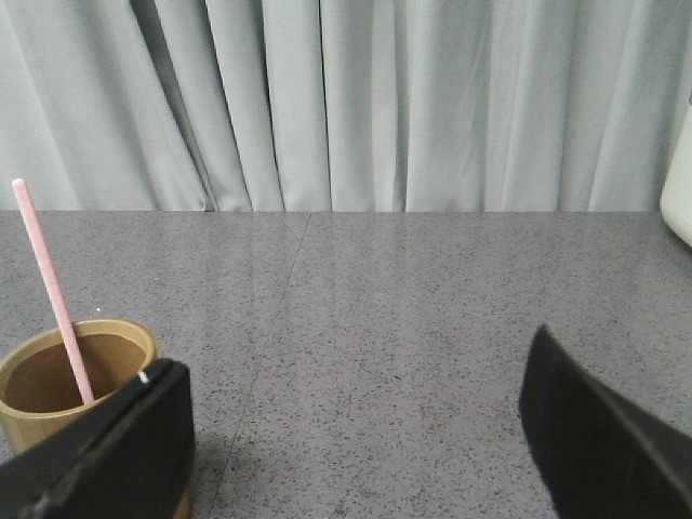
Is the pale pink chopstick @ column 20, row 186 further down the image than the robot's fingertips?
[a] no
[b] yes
a
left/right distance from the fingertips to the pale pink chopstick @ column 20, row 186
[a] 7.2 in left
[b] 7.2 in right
a
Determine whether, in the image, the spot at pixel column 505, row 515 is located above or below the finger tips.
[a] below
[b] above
a
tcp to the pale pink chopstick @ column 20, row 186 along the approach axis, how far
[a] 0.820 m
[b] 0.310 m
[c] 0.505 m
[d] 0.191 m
d
